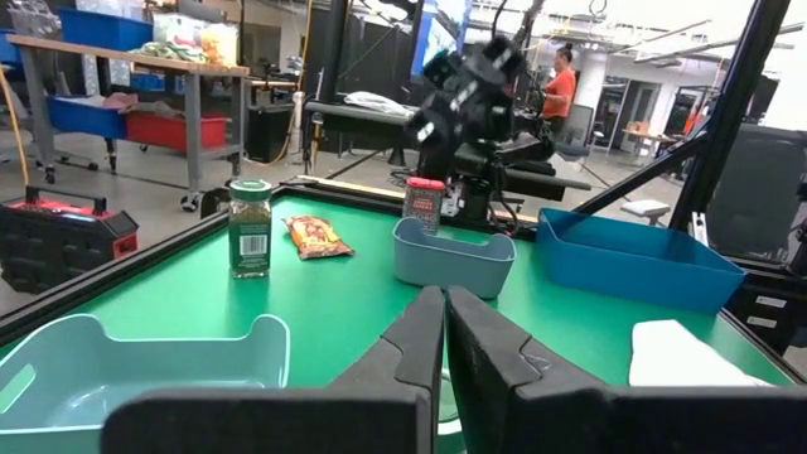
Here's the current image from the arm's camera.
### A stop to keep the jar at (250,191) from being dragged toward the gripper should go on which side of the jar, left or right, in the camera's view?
right

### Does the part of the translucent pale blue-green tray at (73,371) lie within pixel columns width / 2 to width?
no

